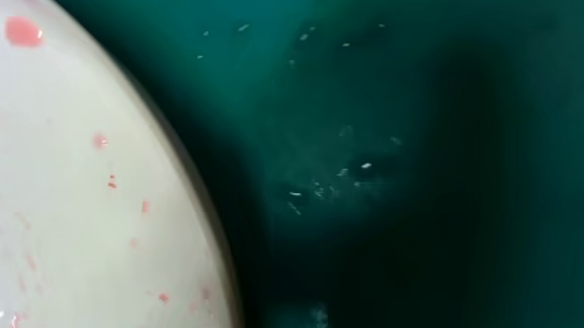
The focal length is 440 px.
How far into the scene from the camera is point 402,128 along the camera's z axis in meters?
0.089

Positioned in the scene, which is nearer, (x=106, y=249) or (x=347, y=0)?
(x=347, y=0)

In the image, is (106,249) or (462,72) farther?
(106,249)

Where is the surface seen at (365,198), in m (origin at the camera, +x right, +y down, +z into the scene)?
(0.015, 0.007, 0.093)

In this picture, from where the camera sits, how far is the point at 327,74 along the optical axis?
9.1cm

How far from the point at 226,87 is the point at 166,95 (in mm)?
15

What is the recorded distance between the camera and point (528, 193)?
85 mm

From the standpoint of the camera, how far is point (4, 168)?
115 millimetres

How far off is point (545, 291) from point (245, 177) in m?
0.065

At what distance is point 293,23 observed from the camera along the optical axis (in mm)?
91

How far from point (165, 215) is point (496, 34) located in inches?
3.08

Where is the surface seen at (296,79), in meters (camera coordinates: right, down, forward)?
(0.001, -0.017, 0.092)

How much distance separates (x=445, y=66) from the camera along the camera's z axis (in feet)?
0.279

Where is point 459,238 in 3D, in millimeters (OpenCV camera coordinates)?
(33, 15, 89)

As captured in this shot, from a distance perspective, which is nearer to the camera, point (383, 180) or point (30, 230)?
point (383, 180)

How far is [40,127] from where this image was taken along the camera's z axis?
0.110 metres

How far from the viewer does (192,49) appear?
0.318ft

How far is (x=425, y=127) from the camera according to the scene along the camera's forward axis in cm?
8.8

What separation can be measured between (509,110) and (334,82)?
0.033m

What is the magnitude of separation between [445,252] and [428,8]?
0.155 ft
